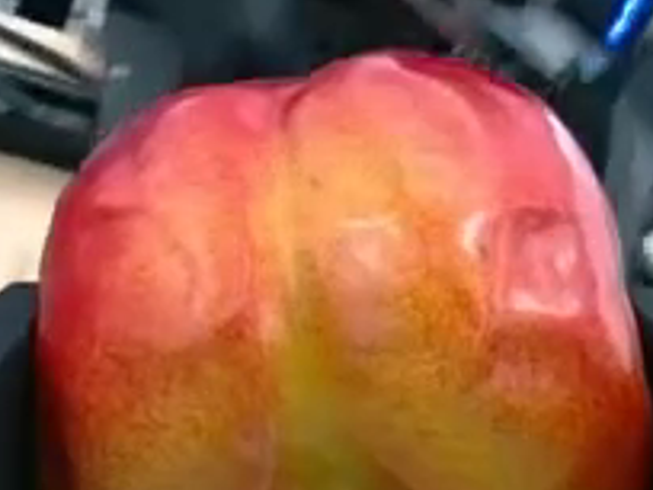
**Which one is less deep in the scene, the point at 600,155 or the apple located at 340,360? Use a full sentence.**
In the depth comparison of the point at 600,155 and the apple located at 340,360, the closer one is the apple located at 340,360.

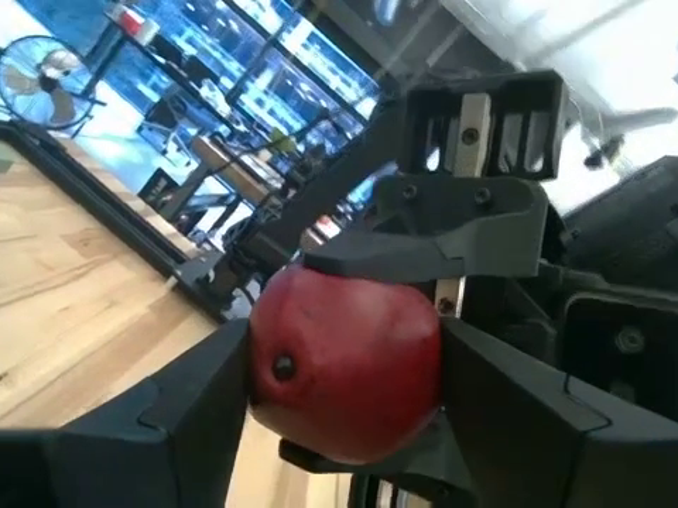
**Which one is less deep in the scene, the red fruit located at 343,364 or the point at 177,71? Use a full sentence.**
In the depth comparison of the red fruit located at 343,364 and the point at 177,71, the closer one is the red fruit located at 343,364.

